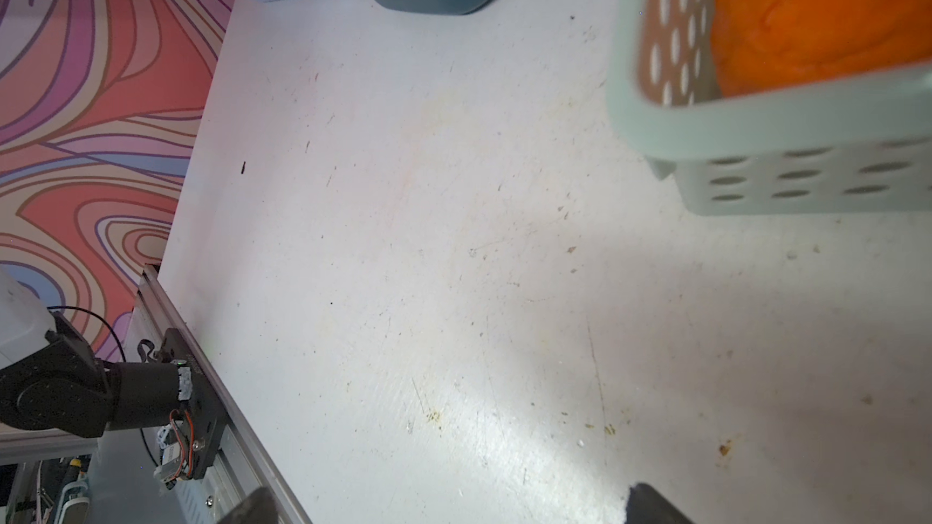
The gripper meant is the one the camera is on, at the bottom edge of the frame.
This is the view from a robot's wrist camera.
Prompt: Compute the left/right, up/down and forward/back components of the move to the mint perforated basket @ (x=873, y=141), in the hand frame. (Unit: mm) Use a full sentence.
Response: Measured from the fingertips in the gripper frame, the mint perforated basket @ (x=873, y=141) lies 67 mm to the right, 83 mm up and 1 mm forward.

